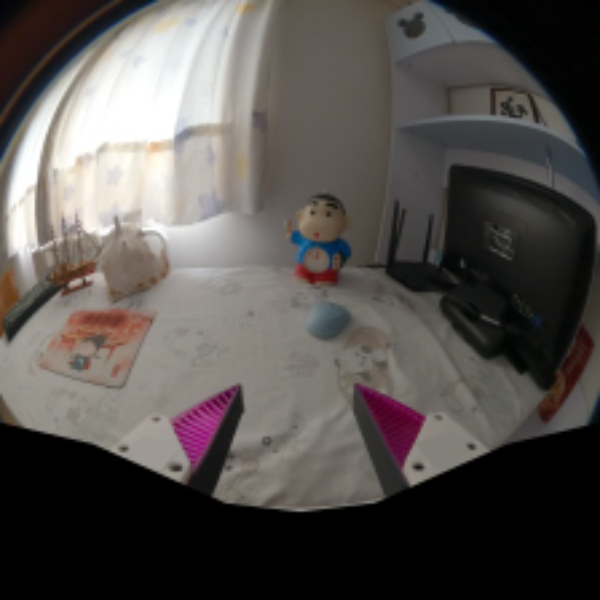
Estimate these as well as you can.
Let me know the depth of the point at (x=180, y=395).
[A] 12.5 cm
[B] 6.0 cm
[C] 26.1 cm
C
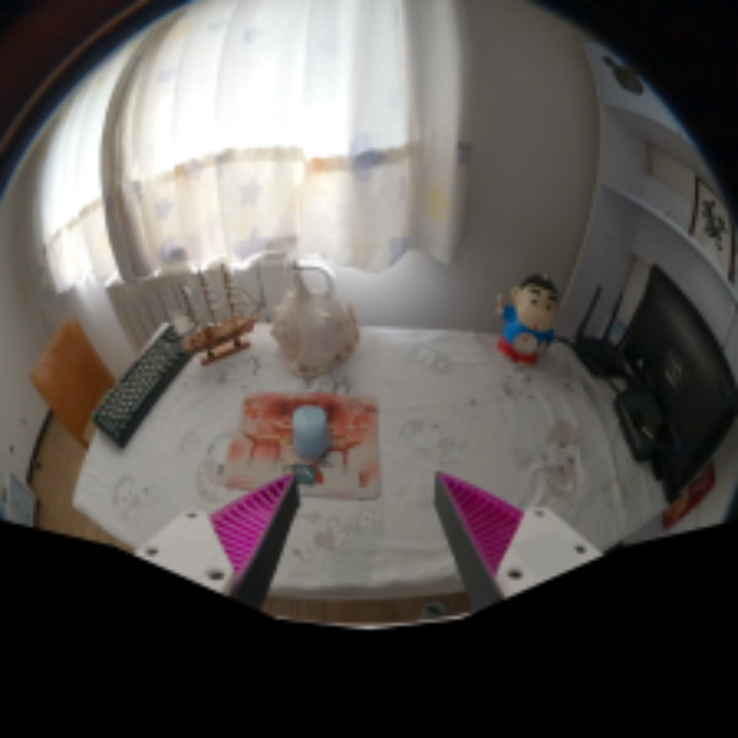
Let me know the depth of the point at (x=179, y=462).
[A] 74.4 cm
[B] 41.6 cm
B
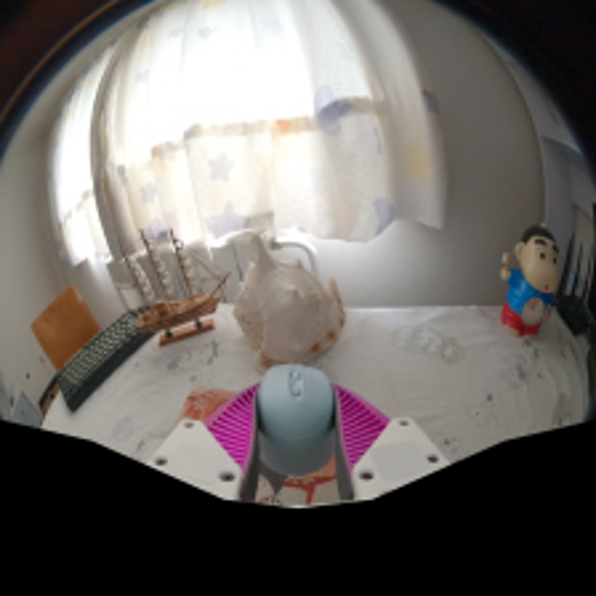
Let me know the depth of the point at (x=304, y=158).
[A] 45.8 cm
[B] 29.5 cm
A
